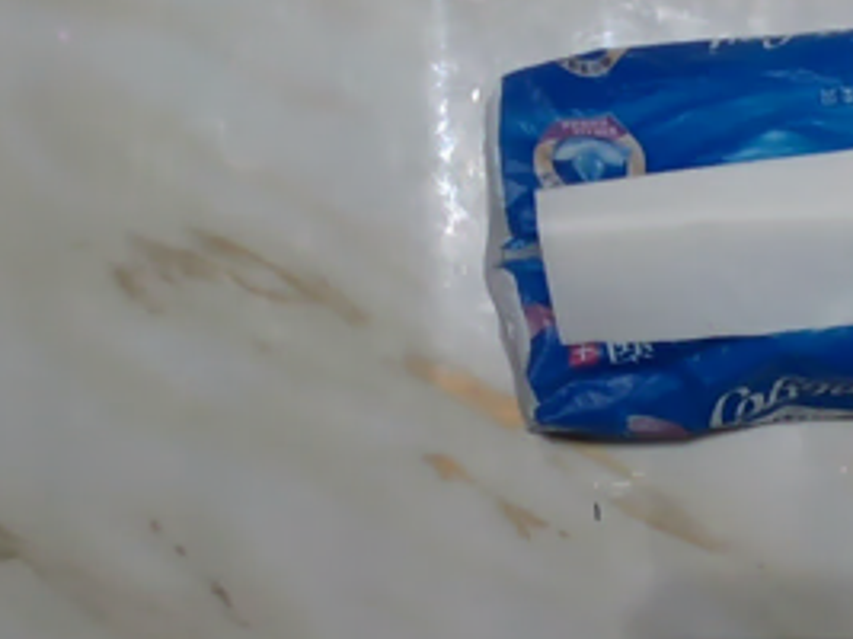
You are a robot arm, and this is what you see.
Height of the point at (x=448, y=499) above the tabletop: 0.000 meters
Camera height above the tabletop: 0.426 meters
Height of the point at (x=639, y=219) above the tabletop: 0.054 meters
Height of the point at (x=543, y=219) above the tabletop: 0.054 meters
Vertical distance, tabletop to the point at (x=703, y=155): 0.039 meters
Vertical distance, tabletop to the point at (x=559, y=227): 0.054 meters
